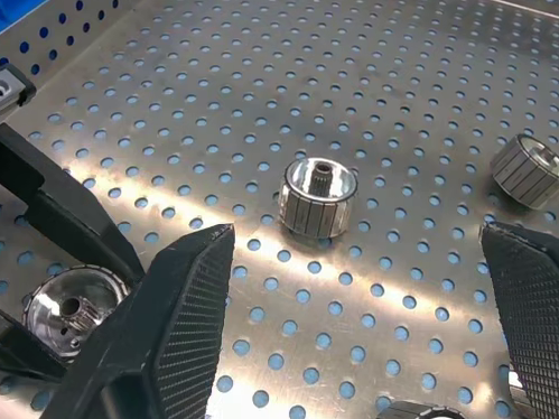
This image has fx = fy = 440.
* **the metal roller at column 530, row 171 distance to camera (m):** 0.232
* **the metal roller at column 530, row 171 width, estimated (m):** 0.037
